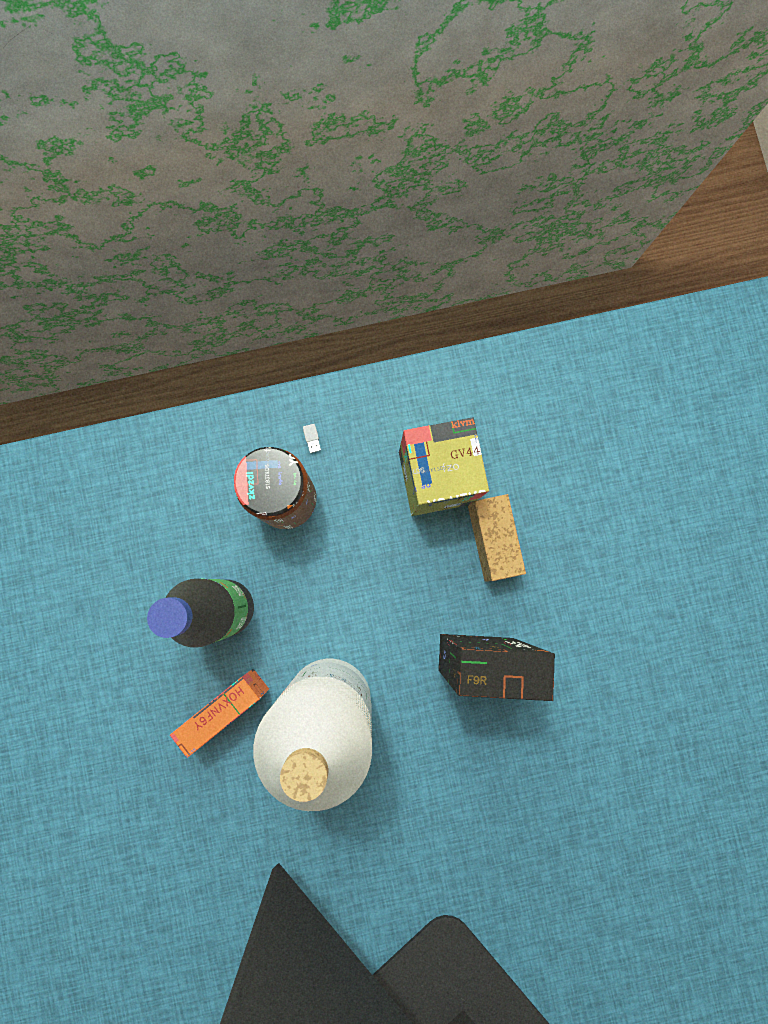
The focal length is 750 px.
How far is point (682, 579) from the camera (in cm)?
80.5
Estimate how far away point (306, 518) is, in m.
0.783
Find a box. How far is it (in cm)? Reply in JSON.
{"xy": [496, 667], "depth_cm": 61.4}
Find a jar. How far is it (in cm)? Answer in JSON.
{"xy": [275, 488], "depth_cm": 66.3}
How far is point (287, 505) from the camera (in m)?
0.662
